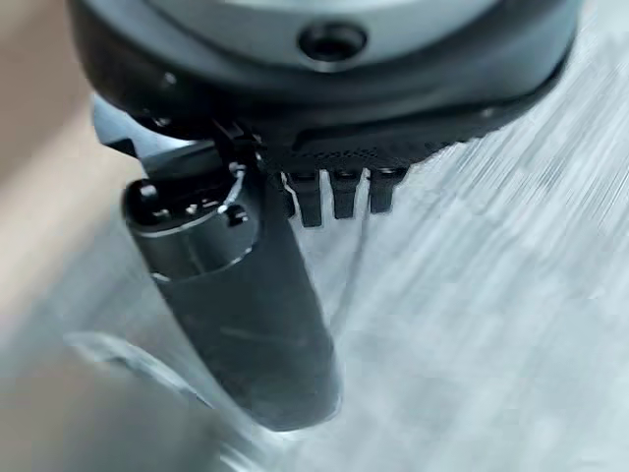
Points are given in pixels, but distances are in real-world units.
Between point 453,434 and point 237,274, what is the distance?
0.731 m

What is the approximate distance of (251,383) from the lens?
0.092m

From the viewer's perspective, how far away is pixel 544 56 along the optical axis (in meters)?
0.040

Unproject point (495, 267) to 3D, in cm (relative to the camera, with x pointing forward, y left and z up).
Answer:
(66.9, -40.8, -4.8)

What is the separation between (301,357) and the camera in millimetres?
90

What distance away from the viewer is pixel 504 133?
704 mm

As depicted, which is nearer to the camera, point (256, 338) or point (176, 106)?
point (176, 106)

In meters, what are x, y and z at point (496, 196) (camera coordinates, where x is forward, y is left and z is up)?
(0.684, -0.420, 0.115)

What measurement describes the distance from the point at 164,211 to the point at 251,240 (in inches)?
0.66

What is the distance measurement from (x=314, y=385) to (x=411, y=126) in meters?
0.089

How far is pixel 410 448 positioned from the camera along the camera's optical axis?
1.958ft

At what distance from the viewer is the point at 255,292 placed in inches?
2.70

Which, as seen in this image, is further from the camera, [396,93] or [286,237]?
[286,237]

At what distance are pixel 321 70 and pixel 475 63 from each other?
20 mm

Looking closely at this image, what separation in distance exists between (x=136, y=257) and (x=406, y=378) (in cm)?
58.6

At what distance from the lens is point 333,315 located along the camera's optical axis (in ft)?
1.994

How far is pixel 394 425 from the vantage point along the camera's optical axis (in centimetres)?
59.9

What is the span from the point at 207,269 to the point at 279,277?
0.056 ft

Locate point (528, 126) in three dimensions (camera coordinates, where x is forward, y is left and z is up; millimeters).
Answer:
(713, -513, 288)

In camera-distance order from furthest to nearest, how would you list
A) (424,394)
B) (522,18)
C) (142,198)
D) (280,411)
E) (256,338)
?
(424,394) > (280,411) > (256,338) > (142,198) > (522,18)

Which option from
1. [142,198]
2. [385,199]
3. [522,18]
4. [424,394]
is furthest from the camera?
[424,394]

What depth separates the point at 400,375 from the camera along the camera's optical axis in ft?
2.006

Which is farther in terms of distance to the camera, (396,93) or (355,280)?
(355,280)
